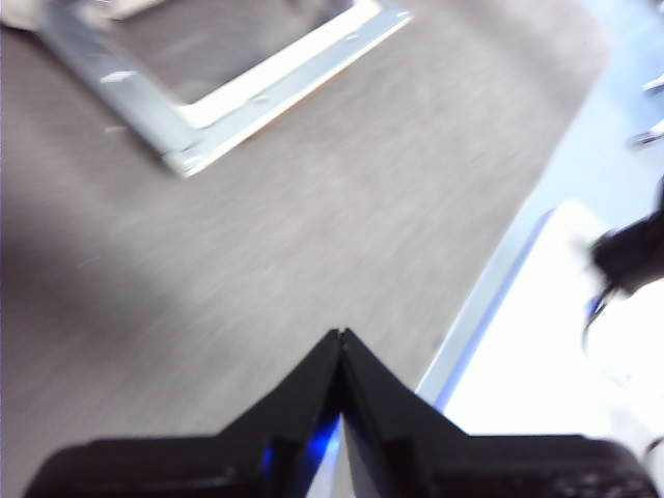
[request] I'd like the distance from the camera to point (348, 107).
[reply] About 17.7 in
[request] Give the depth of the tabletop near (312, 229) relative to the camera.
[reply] About 15.0 in
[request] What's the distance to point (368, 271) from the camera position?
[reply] About 15.3 in
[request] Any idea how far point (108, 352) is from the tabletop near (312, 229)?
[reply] About 6.7 in
